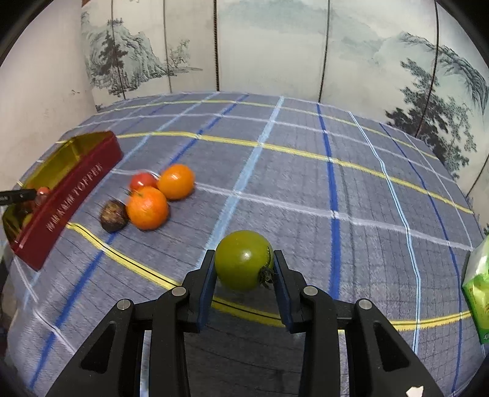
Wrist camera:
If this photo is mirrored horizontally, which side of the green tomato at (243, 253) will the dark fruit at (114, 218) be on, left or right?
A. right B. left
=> A.
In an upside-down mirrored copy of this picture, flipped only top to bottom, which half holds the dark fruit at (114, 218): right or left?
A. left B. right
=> A.
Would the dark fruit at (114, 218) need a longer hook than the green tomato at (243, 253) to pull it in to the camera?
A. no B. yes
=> B.
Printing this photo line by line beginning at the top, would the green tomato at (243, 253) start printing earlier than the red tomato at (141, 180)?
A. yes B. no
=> B.
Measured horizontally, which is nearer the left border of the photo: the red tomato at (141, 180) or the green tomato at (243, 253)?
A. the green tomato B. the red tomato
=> B.
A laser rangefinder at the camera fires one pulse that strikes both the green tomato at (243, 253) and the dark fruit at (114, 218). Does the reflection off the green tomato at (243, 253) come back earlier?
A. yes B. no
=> A.
